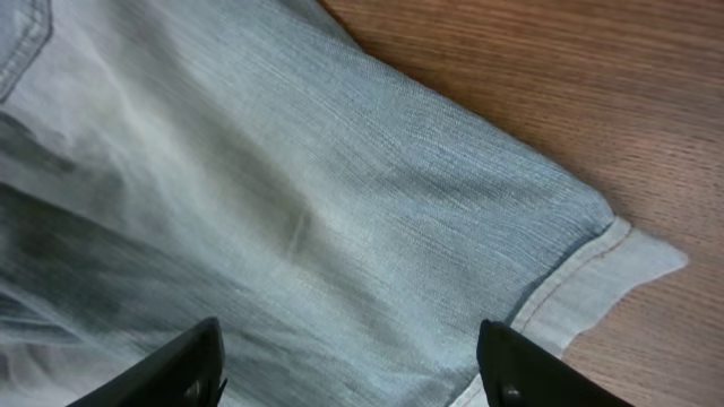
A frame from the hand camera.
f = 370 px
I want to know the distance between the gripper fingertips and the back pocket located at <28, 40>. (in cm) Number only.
23.6
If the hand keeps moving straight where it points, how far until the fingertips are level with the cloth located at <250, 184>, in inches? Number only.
4.3
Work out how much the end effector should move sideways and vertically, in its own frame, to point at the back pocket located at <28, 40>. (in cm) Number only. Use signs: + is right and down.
[-17.7, -6.9]
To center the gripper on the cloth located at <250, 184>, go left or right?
left
